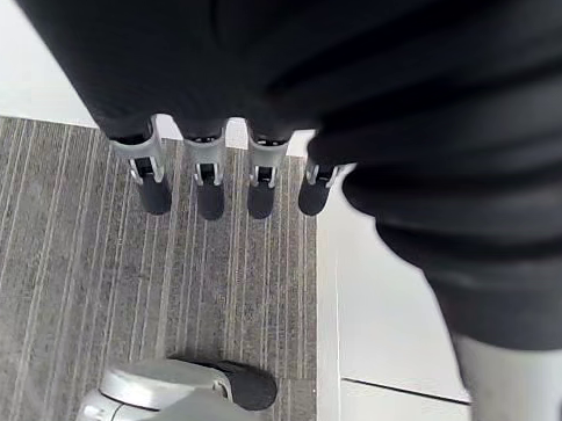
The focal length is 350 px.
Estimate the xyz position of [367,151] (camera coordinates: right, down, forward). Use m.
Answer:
(0.017, -0.012, 0.072)

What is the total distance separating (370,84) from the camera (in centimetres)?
6.2

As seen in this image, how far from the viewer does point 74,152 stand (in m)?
0.572

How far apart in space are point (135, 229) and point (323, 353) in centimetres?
37.4

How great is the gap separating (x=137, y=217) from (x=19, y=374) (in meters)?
0.279

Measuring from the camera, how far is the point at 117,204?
57.1 centimetres

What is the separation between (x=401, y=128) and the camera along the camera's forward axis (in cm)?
6.3

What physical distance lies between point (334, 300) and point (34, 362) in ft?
1.520

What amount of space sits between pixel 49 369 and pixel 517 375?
60.4cm

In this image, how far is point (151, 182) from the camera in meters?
0.158

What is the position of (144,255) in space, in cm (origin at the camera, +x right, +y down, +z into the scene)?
(-22.3, 7.4, 56.3)

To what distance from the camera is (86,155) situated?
1.889ft

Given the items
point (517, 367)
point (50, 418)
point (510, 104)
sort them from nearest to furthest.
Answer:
1. point (510, 104)
2. point (517, 367)
3. point (50, 418)

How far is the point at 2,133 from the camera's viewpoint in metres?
0.550

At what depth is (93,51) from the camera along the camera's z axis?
0.234ft

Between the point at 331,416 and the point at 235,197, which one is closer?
the point at 331,416

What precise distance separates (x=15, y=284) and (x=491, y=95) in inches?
25.05

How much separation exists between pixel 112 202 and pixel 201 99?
21.65 inches

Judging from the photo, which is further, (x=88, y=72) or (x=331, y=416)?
(x=331, y=416)

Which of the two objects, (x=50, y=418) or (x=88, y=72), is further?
(x=50, y=418)

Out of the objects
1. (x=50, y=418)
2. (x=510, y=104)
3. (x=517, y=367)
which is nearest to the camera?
(x=510, y=104)

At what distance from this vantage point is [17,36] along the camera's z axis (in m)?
0.445

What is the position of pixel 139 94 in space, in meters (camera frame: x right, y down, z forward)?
(-0.034, -0.028, 0.084)
